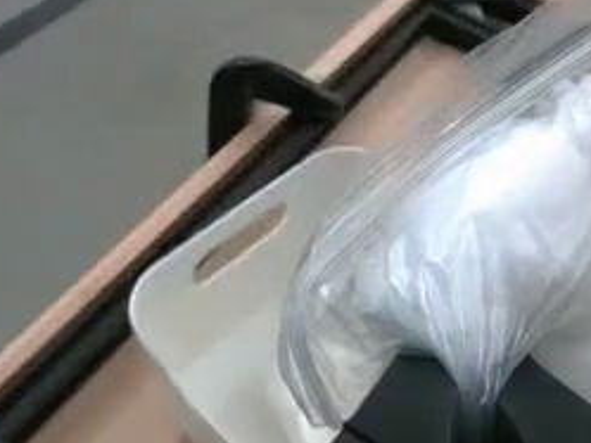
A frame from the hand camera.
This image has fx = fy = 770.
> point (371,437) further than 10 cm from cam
nope
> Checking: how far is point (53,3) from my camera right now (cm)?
183.7 cm or so.
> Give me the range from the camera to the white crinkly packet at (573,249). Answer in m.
I'd say 0.107 m.
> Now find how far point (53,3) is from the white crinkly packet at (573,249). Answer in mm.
About 1894 mm, straight-line.
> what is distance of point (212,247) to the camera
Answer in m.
It's roughly 0.337 m from the lens.
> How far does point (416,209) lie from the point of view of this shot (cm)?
Roughly 11.1 cm from the viewpoint.
